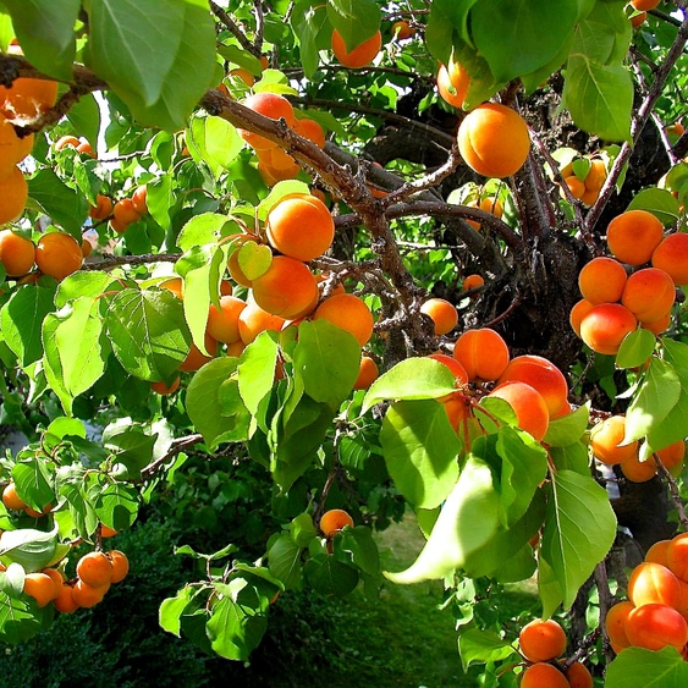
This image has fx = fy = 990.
approx. length of the green leaf @ (572,537) (mm)	77
